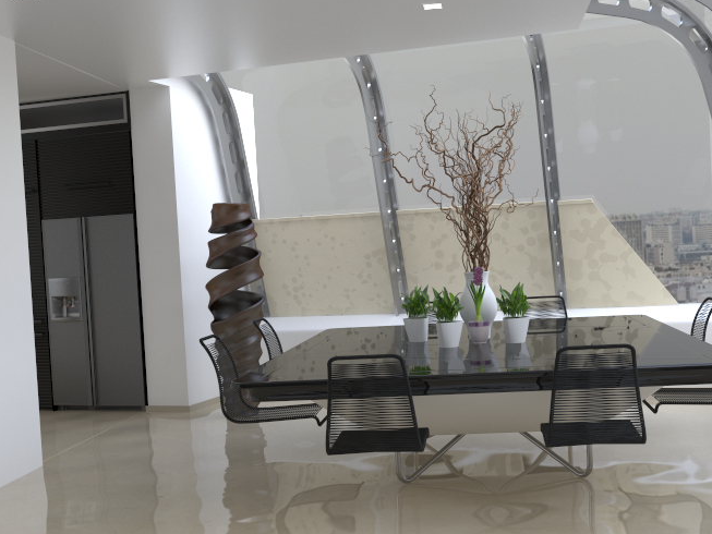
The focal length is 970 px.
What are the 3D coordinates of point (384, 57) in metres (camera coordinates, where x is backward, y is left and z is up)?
(-8.65, -0.26, 1.87)

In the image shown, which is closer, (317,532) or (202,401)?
(317,532)

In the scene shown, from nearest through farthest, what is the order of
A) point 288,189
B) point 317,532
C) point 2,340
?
1. point 317,532
2. point 2,340
3. point 288,189

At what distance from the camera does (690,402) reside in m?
5.11

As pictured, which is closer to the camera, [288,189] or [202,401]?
[202,401]

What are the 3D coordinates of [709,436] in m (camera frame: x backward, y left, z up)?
(-6.34, -2.37, -1.14)

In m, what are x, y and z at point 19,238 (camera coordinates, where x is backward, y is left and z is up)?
(-6.62, 2.25, 0.19)

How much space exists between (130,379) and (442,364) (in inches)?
185

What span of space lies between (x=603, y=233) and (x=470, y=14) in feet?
9.58

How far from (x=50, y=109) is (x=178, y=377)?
10.0 feet

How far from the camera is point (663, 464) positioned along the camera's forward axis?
5.64m

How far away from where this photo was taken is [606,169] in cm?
844

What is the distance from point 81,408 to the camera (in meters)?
9.26

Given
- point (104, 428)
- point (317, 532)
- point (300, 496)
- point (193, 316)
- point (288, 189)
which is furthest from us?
point (288, 189)

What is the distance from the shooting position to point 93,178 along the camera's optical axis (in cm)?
901

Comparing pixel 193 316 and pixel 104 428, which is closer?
pixel 104 428

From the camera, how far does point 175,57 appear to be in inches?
293

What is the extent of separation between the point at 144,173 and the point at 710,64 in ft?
16.3

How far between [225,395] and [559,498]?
1947 millimetres

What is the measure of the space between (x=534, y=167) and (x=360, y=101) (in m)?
1.73

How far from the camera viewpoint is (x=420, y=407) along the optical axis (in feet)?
16.6

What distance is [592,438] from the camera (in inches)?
173

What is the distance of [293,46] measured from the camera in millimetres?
7226
